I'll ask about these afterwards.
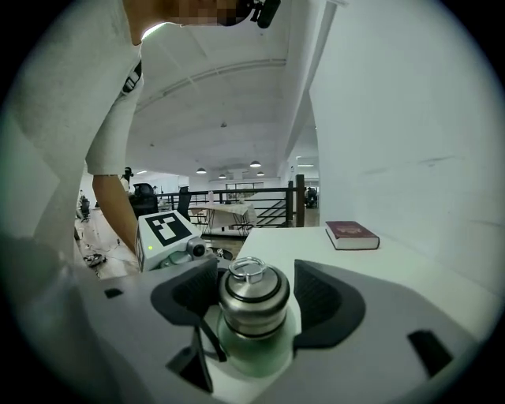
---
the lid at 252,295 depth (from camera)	0.06 m.
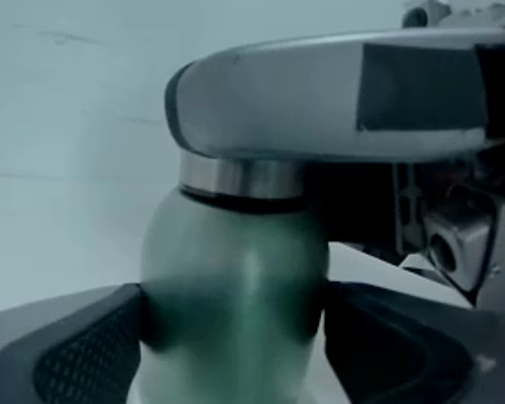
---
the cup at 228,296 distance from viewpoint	0.08 m.
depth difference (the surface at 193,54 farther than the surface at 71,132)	0.10 m.
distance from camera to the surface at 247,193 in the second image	0.07 m.
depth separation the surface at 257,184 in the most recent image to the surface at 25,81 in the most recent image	0.32 m.
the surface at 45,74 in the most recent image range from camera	0.41 m.
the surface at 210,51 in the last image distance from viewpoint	0.58 m.
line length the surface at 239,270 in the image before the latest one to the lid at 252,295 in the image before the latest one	0.02 m.
